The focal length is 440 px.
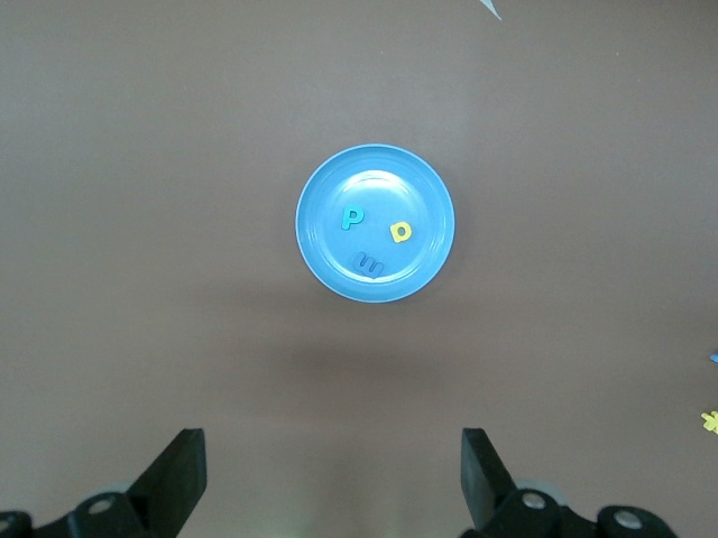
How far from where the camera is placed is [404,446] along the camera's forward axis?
61.8 centimetres

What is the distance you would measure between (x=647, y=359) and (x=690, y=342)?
2.37 inches

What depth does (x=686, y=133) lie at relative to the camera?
1.763ft

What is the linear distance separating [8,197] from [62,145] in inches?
4.08

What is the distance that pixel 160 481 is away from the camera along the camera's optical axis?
4.59 inches

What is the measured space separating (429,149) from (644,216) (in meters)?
0.292

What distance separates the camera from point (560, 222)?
0.560 meters

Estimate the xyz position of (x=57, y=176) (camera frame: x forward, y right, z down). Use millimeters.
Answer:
(560, -396, -127)

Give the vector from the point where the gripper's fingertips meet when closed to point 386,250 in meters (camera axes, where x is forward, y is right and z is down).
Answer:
(0.398, 0.041, -0.092)

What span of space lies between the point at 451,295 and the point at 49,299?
21.48 inches

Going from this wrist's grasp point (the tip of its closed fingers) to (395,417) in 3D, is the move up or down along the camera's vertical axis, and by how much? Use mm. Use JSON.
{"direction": "down", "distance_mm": 140}

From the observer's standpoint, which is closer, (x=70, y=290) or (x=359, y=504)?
(x=70, y=290)

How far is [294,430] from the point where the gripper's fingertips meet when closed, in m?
0.488

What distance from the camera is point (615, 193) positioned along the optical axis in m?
0.552

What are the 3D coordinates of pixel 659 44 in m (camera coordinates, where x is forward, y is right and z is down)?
(0.520, 0.357, -0.277)

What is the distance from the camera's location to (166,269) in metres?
0.578

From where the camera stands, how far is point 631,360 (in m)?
0.591

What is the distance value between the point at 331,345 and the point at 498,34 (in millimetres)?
446

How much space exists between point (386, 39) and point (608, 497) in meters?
0.700

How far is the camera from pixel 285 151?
0.550 metres

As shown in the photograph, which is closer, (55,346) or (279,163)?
(279,163)

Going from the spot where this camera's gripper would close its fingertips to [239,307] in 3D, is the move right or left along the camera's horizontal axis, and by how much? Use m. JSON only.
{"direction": "left", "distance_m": 0.155}

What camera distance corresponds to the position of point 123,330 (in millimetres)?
595

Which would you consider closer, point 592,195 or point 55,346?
point 592,195

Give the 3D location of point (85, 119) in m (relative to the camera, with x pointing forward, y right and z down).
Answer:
(0.547, -0.351, -0.196)
